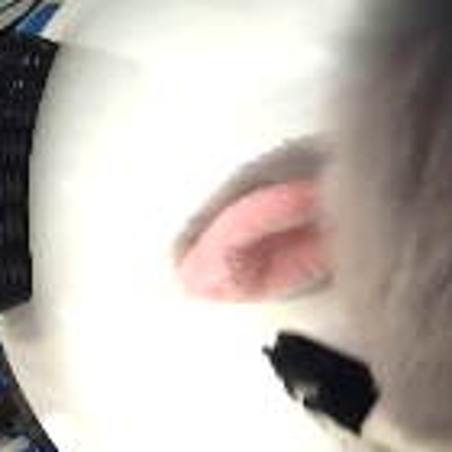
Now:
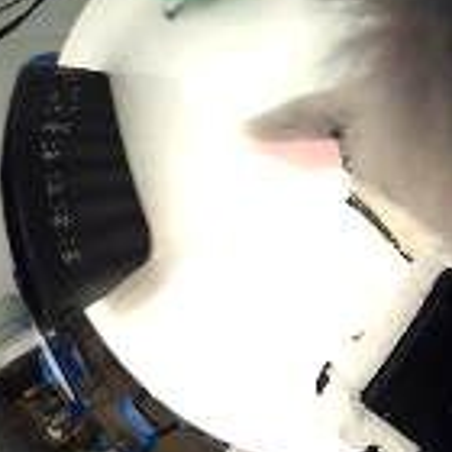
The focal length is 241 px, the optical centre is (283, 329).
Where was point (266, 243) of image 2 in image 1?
[131, 359]
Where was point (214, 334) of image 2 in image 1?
[87, 418]
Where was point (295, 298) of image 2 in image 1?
[164, 437]
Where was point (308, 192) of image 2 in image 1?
[185, 316]
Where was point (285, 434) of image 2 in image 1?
out of view
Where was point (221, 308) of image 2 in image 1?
[90, 398]
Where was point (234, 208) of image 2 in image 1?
[99, 291]
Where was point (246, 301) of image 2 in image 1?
[114, 409]
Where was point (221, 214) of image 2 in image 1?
[87, 292]
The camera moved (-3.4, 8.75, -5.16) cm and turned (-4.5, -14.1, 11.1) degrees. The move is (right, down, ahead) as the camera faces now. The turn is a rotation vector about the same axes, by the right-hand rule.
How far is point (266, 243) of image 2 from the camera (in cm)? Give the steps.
Match in image 1: (131, 359)
Lens distortion: too large to triangulate
Depth ≈ 18.6 cm
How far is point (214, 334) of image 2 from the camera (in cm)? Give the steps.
Match in image 1: (87, 418)
Lens distortion: too large to triangulate
Depth ≈ 26.5 cm
